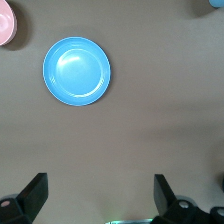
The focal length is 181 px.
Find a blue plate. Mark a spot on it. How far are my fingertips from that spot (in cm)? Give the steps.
Where the fingertips would meet: pixel (102, 178), depth ≈ 16.4 cm
Blue plate: pixel (76, 71), depth ≈ 54.8 cm
Forward = object depth - fingertip depth = 54.8 - 16.4 = 38.4 cm
Right of the fingertips ≈ -10.4 cm
Down from the fingertips ≈ -18.6 cm
Straight-line distance = √(forward² + right² + down²) = √(38.4² + (-10.4)² + (-18.6)²) = 43.9 cm
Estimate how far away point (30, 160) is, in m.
0.62
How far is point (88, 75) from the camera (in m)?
0.55
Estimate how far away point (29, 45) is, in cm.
53.7
